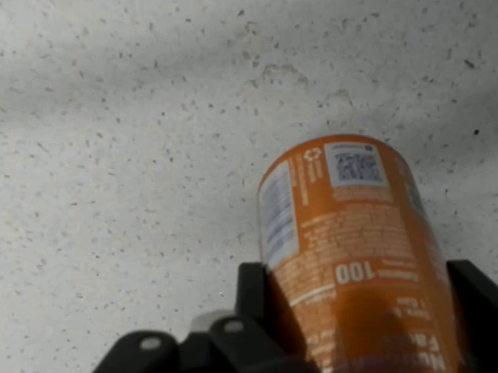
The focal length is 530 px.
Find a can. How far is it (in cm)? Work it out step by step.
Position in the image: (352, 220)
Endpoints: (275, 299), (440, 257)
Size in pixels = √((440 − 275)² + (299 − 257)²) = 170 px
Real size ≈ 4.6 cm
Distance = focal length × real size / size in pixels = 530 × 4.6 / 170 = 14.3 cm
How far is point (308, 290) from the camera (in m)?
0.13
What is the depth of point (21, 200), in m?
0.27
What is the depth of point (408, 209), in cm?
15.0
